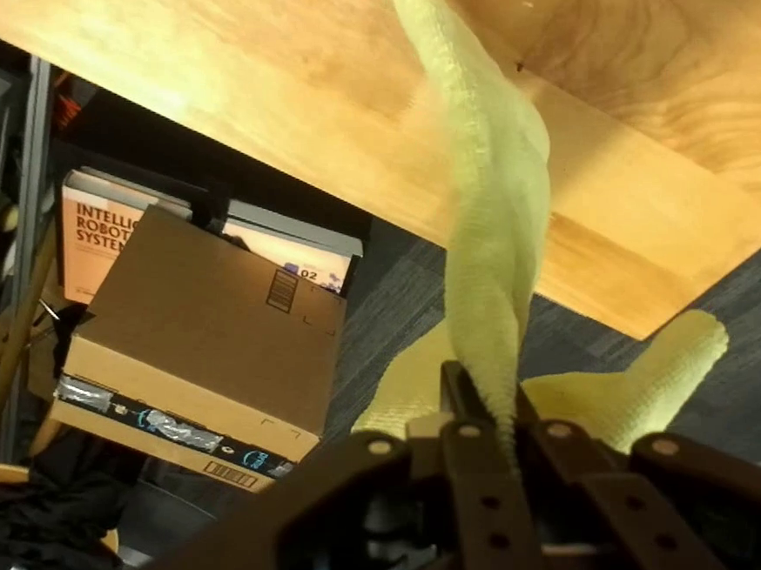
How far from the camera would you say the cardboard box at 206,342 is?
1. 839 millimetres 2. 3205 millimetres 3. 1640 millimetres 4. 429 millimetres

1

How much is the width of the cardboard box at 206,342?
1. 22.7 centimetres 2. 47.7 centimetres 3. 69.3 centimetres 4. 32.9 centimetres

4

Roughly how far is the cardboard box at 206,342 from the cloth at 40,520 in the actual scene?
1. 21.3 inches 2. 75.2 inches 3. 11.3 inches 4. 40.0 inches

1

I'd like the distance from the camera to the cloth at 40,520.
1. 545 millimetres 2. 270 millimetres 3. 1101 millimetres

3

